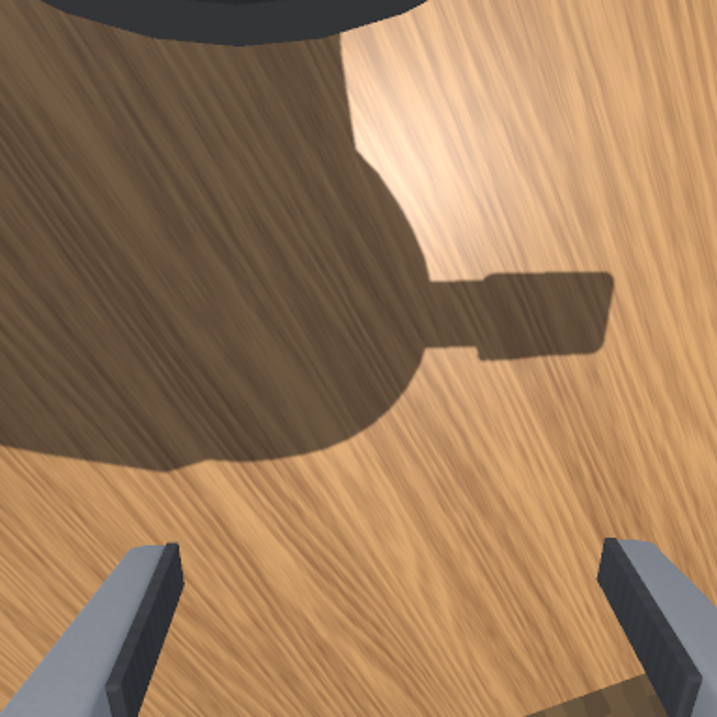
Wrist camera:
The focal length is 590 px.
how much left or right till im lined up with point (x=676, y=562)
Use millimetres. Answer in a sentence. The off-center distance of point (x=676, y=562) from the gripper centerline is 114 millimetres to the right.
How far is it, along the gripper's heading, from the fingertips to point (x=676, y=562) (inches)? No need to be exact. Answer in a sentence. The forward offset of point (x=676, y=562) from the gripper's fingertips along the gripper's pointing direction is 4 inches.
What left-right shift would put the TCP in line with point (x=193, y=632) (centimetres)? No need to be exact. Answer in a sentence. Centering the tool tip on point (x=193, y=632) calls for a sideways translation of 7 centimetres to the left.
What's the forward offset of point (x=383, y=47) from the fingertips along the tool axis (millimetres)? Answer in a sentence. The approach-axis offset between the TCP and point (x=383, y=47) is 86 millimetres.
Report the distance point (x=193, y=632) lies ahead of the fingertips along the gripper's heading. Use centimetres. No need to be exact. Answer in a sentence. The approach-axis offset between the TCP and point (x=193, y=632) is 9 centimetres.
